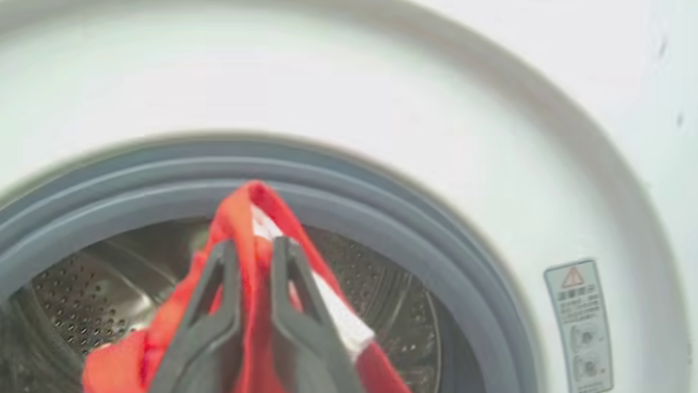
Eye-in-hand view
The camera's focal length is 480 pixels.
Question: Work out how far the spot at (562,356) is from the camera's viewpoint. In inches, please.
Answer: Approximately 10.5 in.

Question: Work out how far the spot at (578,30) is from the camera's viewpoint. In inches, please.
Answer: Approximately 8.3 in.

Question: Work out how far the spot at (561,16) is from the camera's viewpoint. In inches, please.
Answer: Approximately 8.2 in.

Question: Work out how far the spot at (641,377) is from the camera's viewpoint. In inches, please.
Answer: Approximately 11.0 in.

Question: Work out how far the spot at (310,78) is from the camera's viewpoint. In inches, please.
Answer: Approximately 7.8 in.

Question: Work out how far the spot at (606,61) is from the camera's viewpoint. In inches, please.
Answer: Approximately 8.5 in.

